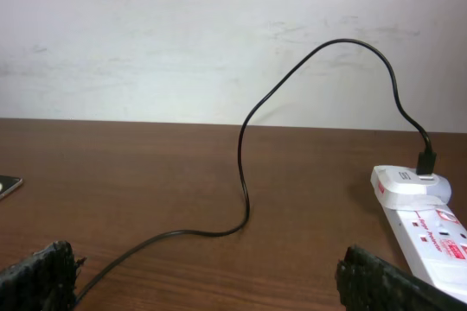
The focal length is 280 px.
how far is the black plug at (426, 156) off the gripper centerline, left or right?
Answer:
Should be 23.9 centimetres right.
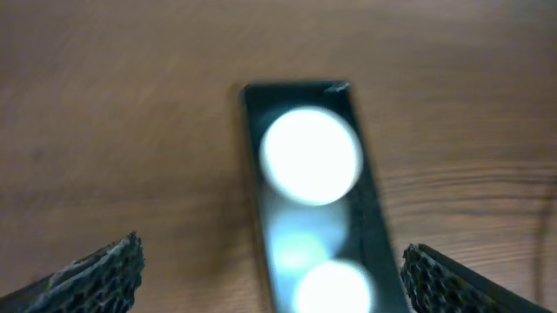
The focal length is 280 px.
how far is the phone at (332, 273) off the gripper centerline, left or right?
Answer:
Should be 2.7 centimetres right.
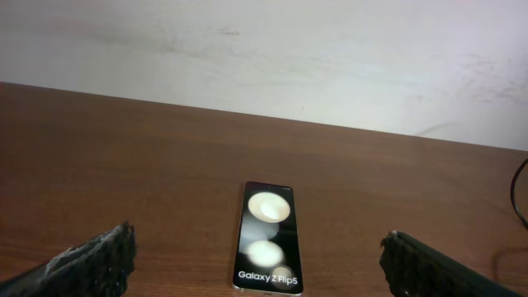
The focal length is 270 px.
how far is the phone at (266, 271) off the gripper centerline, left or right?
Answer:
Should be 0.3 centimetres right.
